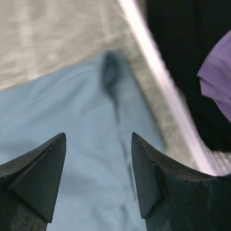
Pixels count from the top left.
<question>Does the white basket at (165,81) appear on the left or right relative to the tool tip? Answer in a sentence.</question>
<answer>In the photo, the white basket at (165,81) is found to the right of the gripper.</answer>
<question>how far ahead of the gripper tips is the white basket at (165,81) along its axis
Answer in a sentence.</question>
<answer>Projected onto the approach axis, the distance from the fingertips to the white basket at (165,81) comes to 0.038 m.</answer>
